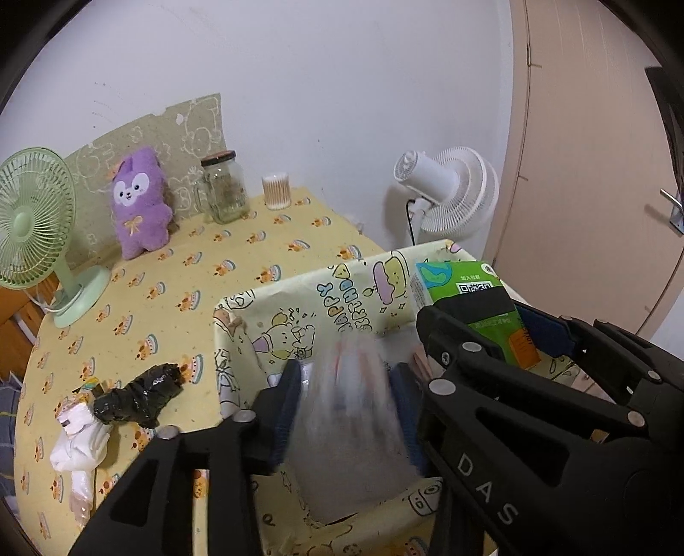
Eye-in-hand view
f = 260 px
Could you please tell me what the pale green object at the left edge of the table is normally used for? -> It is normally used to blow air and keep people cool.
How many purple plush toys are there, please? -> One purple plush toy
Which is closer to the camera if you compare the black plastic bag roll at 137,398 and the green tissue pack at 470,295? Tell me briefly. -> The green tissue pack.
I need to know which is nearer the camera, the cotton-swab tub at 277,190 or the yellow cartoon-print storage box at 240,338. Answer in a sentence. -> It's the yellow cartoon-print storage box.
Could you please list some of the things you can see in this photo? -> Fans, plush toy, glass jar, fabric-lined box, door
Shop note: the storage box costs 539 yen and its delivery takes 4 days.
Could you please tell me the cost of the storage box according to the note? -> 539 yen
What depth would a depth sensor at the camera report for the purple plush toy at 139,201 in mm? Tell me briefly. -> Approximately 366 mm.
